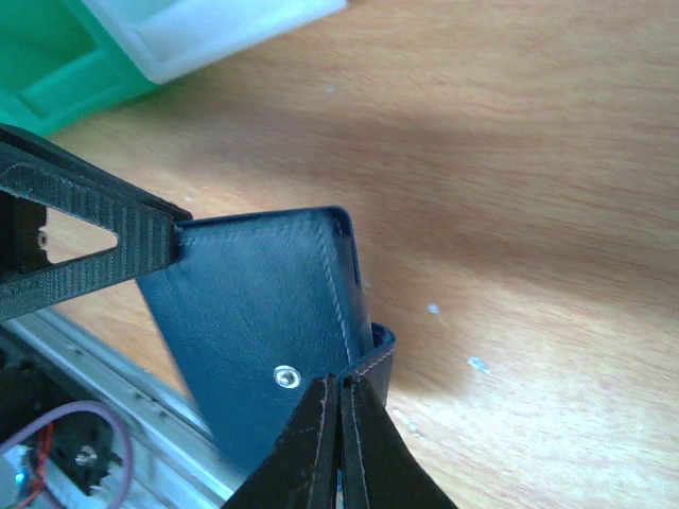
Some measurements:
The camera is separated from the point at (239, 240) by 4.6in.
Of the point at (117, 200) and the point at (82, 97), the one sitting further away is the point at (82, 97).
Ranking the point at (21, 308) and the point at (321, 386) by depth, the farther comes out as the point at (21, 308).
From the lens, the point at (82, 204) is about 4.5in away.
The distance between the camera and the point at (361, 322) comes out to 4.7in.
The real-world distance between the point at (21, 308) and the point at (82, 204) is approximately 1.3in.
